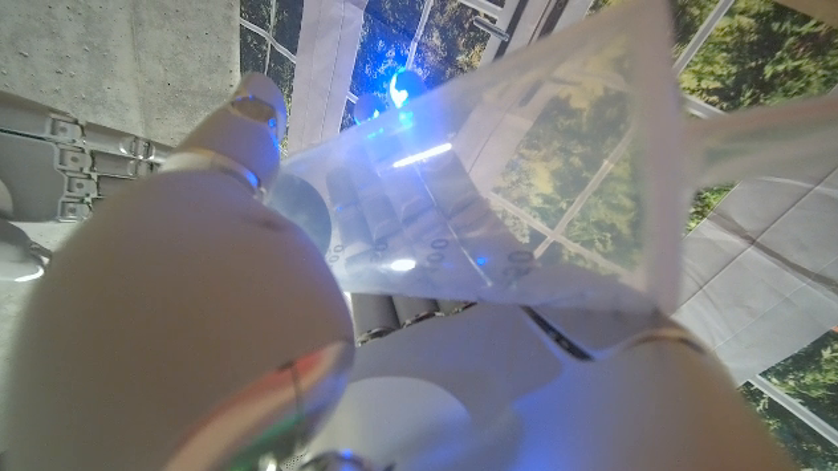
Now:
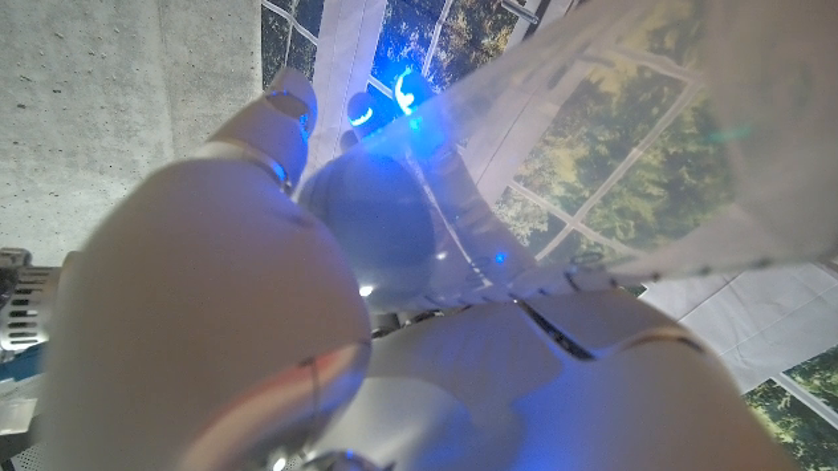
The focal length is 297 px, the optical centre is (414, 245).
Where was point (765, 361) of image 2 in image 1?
[741, 364]
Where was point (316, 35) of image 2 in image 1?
[294, 53]
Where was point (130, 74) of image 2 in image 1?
[101, 93]
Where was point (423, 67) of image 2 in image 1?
hidden
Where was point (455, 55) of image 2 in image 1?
[431, 71]
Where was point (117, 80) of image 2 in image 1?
[86, 98]
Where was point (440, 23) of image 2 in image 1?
[416, 41]
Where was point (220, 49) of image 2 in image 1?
[197, 67]
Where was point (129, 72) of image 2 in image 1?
[99, 90]
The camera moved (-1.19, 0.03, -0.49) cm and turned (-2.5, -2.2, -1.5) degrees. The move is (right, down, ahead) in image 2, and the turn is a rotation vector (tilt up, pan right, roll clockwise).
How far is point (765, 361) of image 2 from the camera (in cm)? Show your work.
Match in image 1: (741, 364)
Lens distortion: small, but non-square pixels can throw off triangulation
Depth: about 34.6 cm
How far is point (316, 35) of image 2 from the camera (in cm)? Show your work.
Match in image 1: (294, 53)
Lens distortion: small, but non-square pixels can throw off triangulation
Depth: about 61.2 cm
